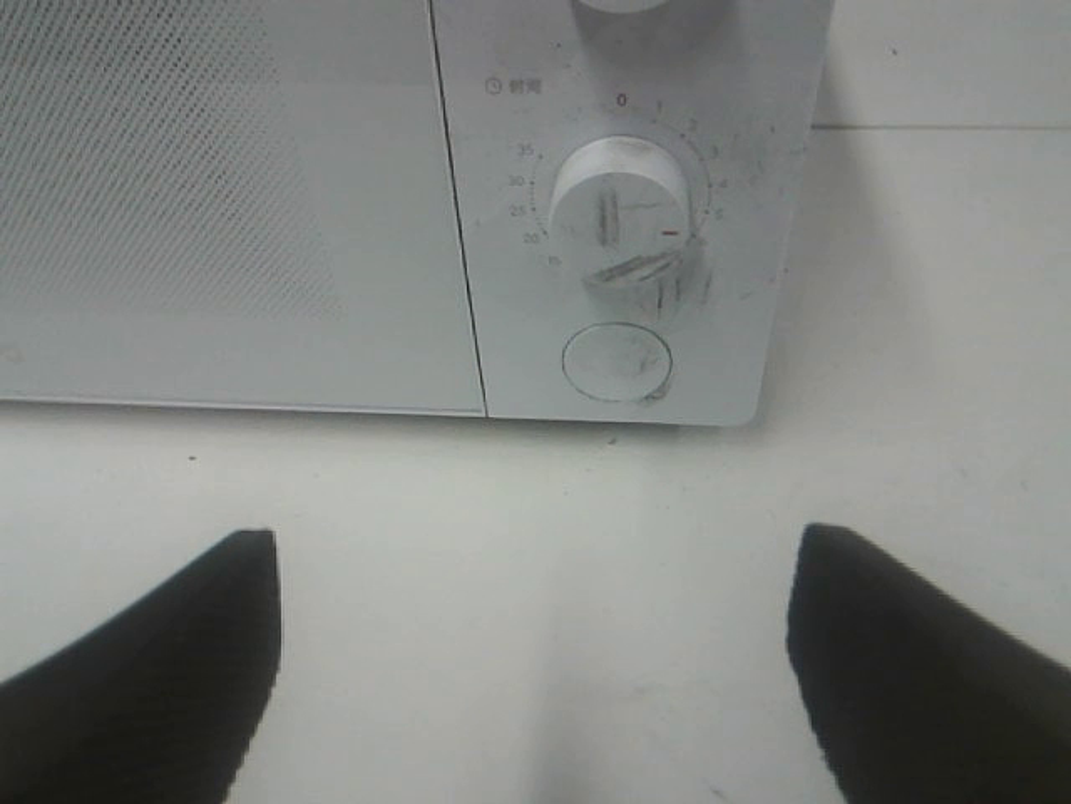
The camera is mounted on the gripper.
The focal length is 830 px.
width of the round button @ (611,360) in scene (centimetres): 4
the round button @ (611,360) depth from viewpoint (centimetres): 27
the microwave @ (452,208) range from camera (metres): 0.24
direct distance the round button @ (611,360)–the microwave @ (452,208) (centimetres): 7
